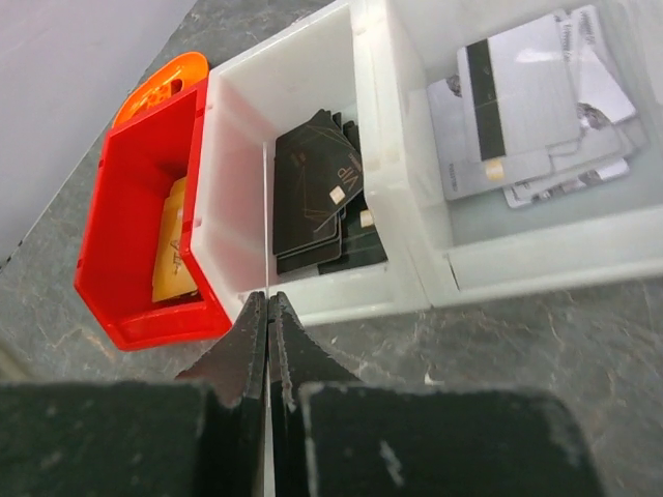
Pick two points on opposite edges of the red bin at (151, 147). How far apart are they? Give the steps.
Physical size ≈ 18.3 cm
Edges: (134, 116), (156, 345)
Apparent size = √((156 - 134)² + (345 - 116)²) = 230 px
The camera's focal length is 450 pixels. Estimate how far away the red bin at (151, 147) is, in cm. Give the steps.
Distance = focal length · physical size / apparent size = 450 · 18.3 / 230 = 35.8 cm
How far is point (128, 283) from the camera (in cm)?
35.6
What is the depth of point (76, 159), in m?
0.617
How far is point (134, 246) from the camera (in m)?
0.370
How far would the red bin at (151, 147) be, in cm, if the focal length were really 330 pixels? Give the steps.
Distance = focal length · physical size / apparent size = 330 · 18.3 / 230 = 26.3 cm
